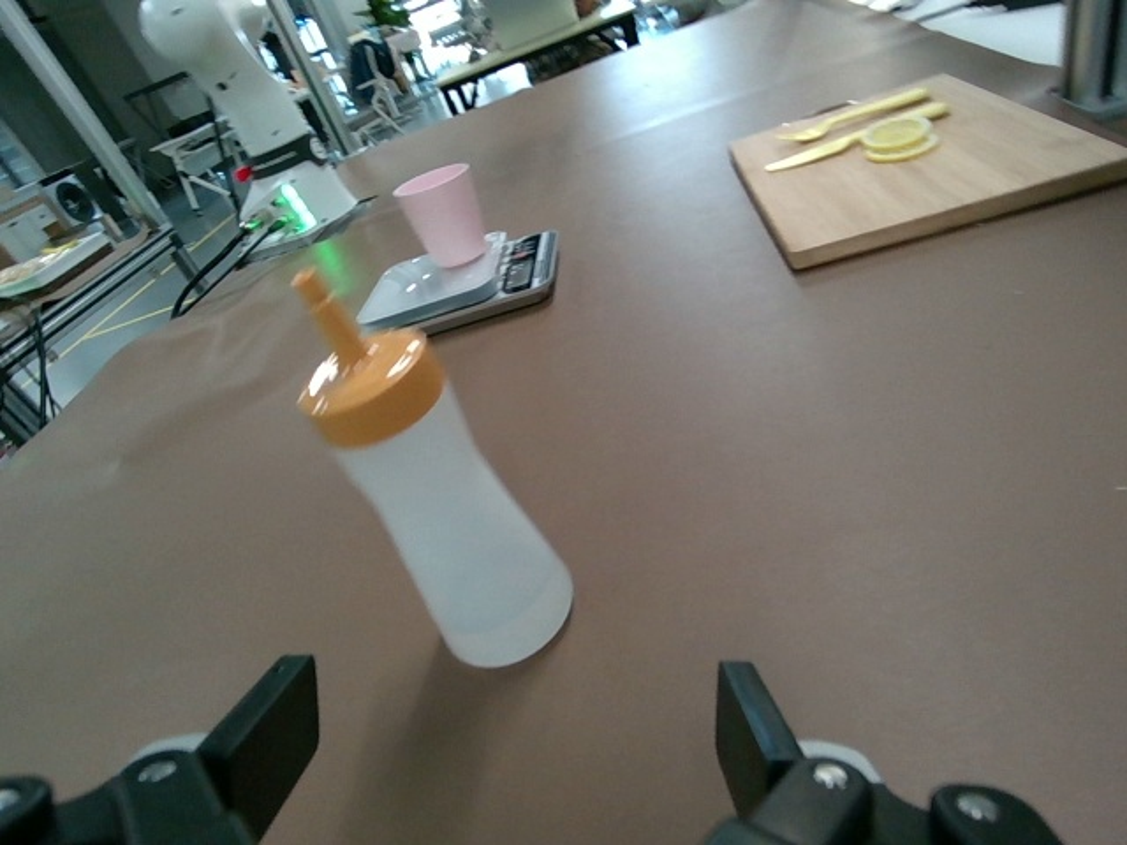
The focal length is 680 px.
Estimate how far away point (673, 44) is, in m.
1.52
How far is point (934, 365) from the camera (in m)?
0.39
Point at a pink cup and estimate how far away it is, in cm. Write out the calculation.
Pixel: (441, 208)
Endpoints: (428, 173), (467, 262)
Size in pixels = sqrt((467 - 428)^2 + (262 - 173)^2) = 97 px
Real size ≈ 9.9 cm
Distance from the camera = focal length * real size / size in pixels = 680 * 9.9 / 97 = 69.4 cm
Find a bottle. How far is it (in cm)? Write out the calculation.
Pixel: (434, 520)
Endpoints: (364, 496), (468, 431)
Size in pixels = sqrt((468 - 364)^2 + (496 - 431)^2) = 123 px
Real size ≈ 4.9 cm
Distance from the camera = focal length * real size / size in pixels = 680 * 4.9 / 123 = 27.1 cm
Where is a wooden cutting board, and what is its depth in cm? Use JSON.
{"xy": [960, 183], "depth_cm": 52.6}
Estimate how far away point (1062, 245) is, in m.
0.44
